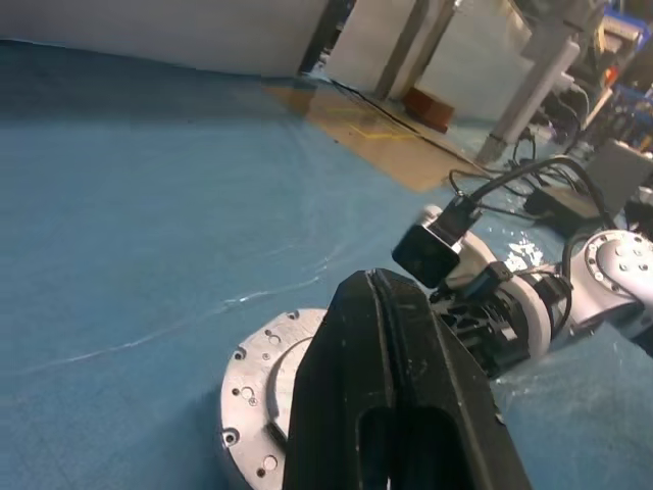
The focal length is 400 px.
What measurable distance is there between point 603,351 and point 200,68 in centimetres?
69.2

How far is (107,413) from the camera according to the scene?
0.576ft

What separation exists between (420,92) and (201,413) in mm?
1095

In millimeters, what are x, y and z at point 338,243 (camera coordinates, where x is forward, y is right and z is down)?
(381, 8, -3)

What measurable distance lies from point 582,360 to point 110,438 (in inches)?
14.99

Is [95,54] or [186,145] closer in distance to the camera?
[186,145]

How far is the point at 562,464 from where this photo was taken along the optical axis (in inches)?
9.93

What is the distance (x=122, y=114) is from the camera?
43.3cm

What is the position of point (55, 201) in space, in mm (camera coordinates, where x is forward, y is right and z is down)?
(278, -192, -32)

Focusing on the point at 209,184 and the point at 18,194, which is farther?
the point at 209,184

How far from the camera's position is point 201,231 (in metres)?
0.315

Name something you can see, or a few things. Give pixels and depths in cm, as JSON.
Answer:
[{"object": "lid", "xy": [260, 379], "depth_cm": 19.3}]

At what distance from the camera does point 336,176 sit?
52.0 centimetres

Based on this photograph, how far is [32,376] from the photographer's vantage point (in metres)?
0.177

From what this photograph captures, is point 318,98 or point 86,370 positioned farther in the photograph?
point 318,98

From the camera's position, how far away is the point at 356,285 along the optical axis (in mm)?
85

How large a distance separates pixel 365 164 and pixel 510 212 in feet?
0.864

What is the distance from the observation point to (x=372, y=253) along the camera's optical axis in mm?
389
